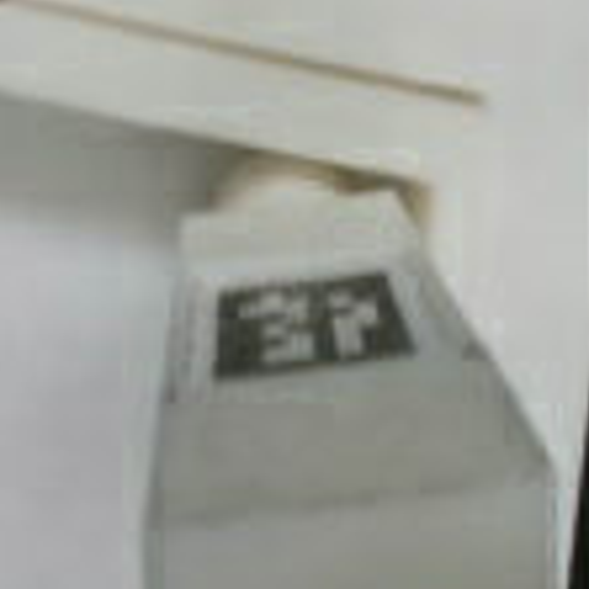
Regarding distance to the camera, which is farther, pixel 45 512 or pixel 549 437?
pixel 45 512

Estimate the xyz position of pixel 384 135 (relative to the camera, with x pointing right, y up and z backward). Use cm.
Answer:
(1.3, 1.3, -12.4)

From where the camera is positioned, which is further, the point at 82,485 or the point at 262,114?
the point at 82,485

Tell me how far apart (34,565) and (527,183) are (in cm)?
9.6

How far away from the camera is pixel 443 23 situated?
0.398 ft

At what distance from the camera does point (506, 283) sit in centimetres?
12.6

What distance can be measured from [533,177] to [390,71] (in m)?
0.023

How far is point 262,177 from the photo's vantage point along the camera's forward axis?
132 millimetres

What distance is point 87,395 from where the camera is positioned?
5.99 inches

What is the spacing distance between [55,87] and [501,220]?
0.066 metres

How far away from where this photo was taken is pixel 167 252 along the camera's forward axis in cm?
15.0

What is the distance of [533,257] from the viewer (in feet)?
0.414

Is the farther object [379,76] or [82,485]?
[82,485]

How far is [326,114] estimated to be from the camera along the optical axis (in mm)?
124

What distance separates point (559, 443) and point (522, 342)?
0.011m

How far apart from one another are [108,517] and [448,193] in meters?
0.073

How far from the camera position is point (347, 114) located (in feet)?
0.405

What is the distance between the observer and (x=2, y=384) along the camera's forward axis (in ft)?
0.495

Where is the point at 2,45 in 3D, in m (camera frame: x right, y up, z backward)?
(-0.041, 0.019, -0.119)

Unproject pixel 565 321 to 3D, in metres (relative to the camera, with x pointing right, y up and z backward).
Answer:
(0.041, -0.002, -0.127)
